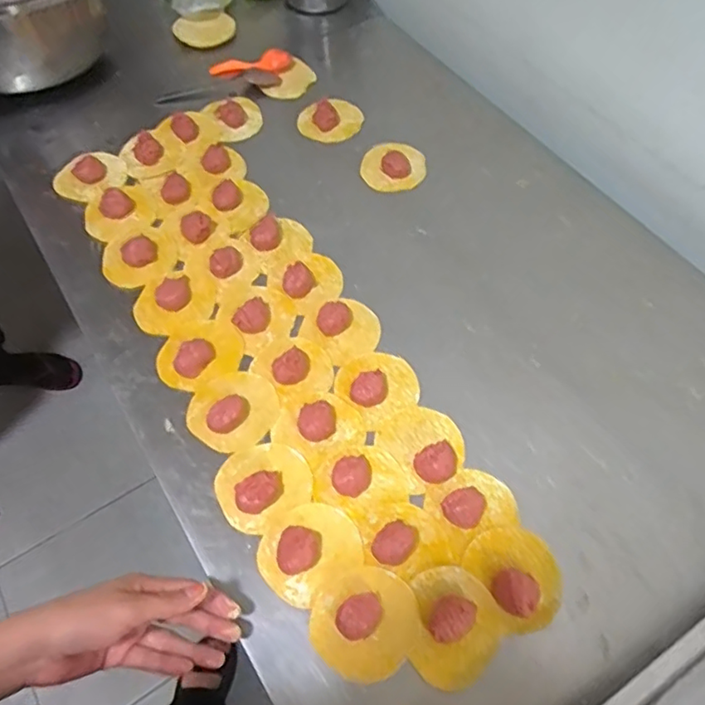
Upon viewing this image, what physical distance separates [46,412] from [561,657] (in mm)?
1350

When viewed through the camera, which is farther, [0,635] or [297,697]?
[297,697]

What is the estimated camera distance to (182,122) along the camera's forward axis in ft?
2.463

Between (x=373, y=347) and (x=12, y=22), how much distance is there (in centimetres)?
55.3

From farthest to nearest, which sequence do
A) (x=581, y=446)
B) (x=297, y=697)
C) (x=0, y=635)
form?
(x=581, y=446) > (x=297, y=697) > (x=0, y=635)

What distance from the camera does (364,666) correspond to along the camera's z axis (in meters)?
0.461

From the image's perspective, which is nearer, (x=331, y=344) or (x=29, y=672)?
(x=29, y=672)

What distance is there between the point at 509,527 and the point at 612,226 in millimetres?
380

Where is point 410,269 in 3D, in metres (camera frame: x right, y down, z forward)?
(0.064, -0.092, 0.651)

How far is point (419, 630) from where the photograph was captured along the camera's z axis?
47.0 cm

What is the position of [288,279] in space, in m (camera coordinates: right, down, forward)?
(-0.068, -0.077, 0.624)

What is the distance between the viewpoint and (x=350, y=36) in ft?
3.028

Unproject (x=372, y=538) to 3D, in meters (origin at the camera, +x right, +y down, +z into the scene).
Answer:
(0.018, 0.161, 0.511)

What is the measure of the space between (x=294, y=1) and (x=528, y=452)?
2.537ft

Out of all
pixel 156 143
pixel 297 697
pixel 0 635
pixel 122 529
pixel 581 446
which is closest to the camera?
pixel 0 635

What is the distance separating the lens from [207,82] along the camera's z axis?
2.777 feet

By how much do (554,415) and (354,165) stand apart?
15.29 inches

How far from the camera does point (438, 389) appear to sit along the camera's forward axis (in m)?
0.586

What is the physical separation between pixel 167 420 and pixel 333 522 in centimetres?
19.2

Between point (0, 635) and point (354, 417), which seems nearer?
point (0, 635)

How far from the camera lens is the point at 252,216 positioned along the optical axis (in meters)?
0.688

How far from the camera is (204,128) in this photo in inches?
29.53

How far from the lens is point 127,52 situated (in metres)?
0.806
